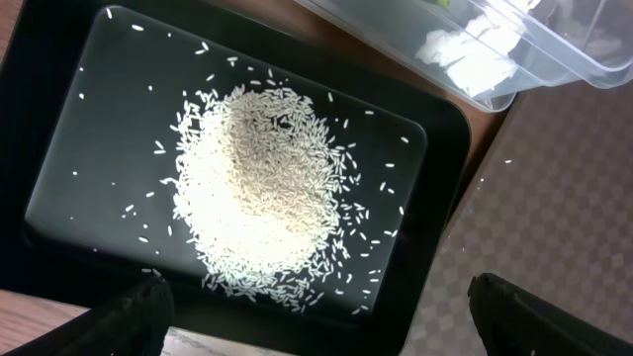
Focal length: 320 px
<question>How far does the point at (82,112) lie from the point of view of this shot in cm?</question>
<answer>20.7 centimetres</answer>
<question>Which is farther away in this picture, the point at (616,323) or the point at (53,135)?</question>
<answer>the point at (616,323)</answer>
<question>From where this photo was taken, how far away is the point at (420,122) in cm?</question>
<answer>24.7 centimetres</answer>
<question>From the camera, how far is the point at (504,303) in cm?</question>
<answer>7.9 centimetres</answer>
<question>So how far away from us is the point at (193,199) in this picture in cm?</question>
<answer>22.1 centimetres</answer>
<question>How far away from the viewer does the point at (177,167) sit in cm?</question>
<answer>21.9 centimetres</answer>
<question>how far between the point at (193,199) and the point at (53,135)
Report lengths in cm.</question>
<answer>9.5 centimetres</answer>
